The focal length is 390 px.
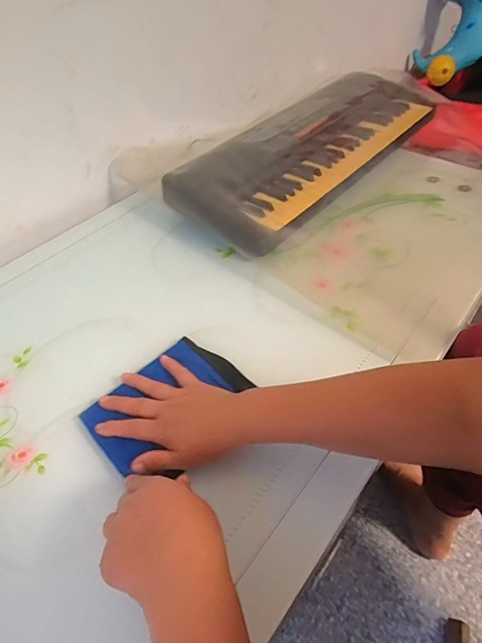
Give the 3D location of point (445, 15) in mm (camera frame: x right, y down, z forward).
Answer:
(729, -1093, 1400)

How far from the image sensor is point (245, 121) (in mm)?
1008

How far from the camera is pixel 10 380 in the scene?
1.789 feet

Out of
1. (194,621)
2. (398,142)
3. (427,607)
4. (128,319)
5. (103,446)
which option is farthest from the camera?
(398,142)

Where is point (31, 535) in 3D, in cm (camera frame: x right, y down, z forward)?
(-22.2, 22.6, 41.5)

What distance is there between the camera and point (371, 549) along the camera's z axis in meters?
0.773

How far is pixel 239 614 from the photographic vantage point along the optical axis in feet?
0.859

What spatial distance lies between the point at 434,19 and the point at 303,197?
125.4cm

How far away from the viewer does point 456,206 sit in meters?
0.771

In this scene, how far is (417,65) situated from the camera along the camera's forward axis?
1551 mm

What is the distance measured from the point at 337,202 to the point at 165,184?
1.092 ft

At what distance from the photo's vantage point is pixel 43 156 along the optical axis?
709 mm

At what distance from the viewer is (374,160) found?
84.3 centimetres

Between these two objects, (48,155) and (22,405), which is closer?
(22,405)

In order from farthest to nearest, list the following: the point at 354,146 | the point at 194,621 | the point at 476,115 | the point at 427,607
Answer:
the point at 476,115, the point at 354,146, the point at 427,607, the point at 194,621

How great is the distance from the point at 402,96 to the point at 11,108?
88.2cm

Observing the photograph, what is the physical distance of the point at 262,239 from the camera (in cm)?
65.0

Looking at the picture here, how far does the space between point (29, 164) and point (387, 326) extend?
0.666m

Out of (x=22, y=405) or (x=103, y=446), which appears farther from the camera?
(x=22, y=405)

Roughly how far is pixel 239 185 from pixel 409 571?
2.604ft

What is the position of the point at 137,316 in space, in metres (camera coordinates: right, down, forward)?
(-0.163, -0.008, 0.619)

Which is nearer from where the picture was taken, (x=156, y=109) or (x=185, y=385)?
(x=185, y=385)

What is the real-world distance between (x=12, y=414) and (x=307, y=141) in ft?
2.407
